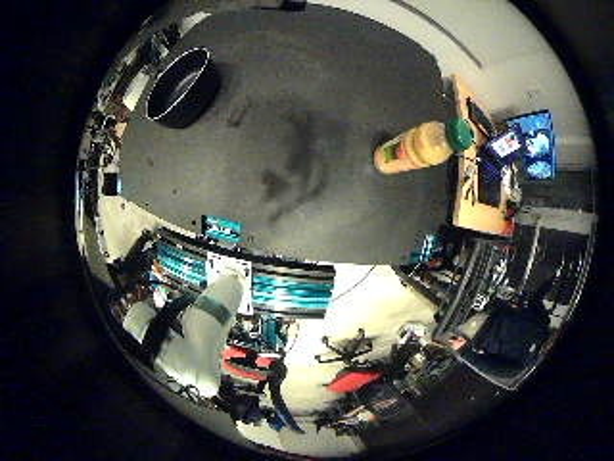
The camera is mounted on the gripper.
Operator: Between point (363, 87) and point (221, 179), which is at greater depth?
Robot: point (363, 87)
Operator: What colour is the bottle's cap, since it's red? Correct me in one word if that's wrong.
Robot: Green
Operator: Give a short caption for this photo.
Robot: Fisheye view of a cluttered robot workspace
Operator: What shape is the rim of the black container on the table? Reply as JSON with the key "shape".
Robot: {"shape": "round"}
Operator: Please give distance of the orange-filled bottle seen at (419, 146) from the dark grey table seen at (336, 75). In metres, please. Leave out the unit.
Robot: 0.291
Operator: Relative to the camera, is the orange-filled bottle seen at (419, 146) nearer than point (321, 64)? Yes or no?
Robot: yes
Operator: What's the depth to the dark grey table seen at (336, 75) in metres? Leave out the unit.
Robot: 0.310
